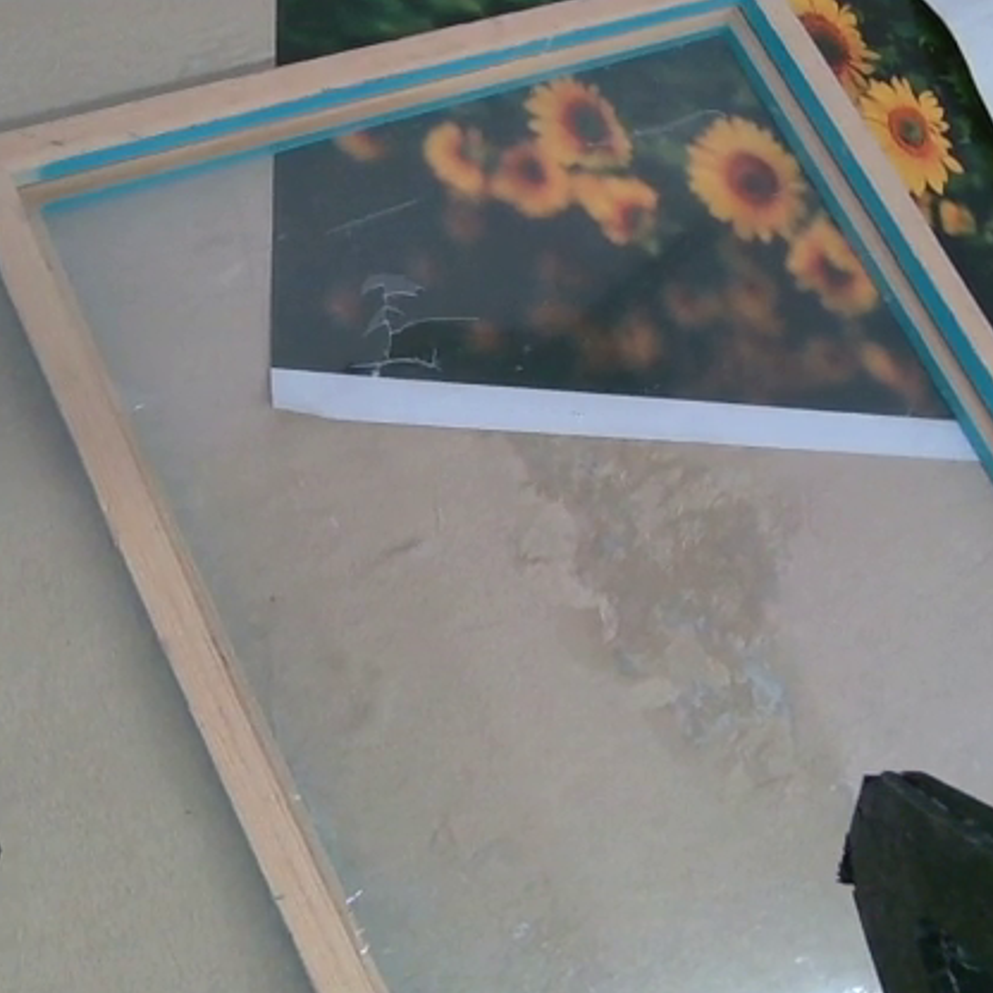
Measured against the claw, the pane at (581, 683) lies right.
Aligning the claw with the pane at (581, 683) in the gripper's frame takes 5.4 cm to the right and 11.2 cm down.
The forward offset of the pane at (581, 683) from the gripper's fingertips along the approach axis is 17.6 cm.
